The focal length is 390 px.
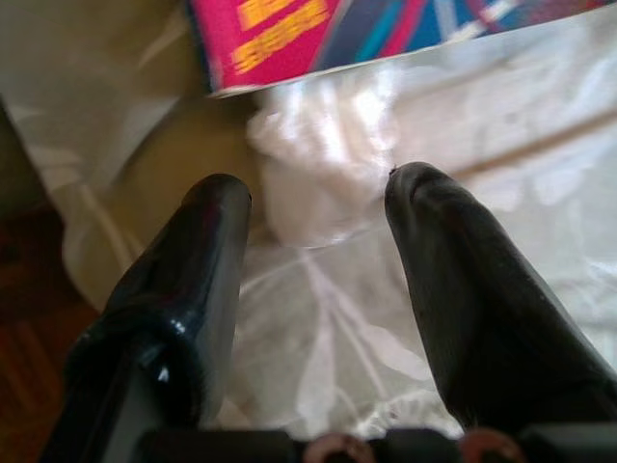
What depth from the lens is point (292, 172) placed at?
0.340ft

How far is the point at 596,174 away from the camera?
0.148m

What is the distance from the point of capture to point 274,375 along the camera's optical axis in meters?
0.143

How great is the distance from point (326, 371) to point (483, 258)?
0.097 meters

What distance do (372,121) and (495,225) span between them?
5.4cm

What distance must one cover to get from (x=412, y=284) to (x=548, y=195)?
8.7cm

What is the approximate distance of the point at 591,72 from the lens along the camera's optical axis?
13.5 cm

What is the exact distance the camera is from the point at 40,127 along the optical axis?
11.9cm

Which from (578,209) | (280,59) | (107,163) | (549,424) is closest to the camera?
(549,424)

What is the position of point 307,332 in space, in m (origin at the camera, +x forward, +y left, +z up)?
(0.136, 0.000, -0.037)

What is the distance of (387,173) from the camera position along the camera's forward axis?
0.113m

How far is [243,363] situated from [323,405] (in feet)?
0.119

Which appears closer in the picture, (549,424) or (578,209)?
(549,424)

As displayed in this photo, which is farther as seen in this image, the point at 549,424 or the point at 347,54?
the point at 347,54

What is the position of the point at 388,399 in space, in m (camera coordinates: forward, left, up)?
(0.152, -0.032, -0.069)

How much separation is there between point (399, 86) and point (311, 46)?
0.106ft

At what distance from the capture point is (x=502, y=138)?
131 mm

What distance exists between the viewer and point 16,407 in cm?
81.4

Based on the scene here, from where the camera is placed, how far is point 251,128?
0.338ft

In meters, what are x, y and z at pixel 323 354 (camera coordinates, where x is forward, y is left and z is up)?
(0.140, -0.006, -0.047)

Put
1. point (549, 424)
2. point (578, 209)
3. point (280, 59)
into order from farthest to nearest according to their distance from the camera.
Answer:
1. point (578, 209)
2. point (280, 59)
3. point (549, 424)

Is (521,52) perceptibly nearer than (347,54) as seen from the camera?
No

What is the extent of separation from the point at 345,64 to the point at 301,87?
0.013 m
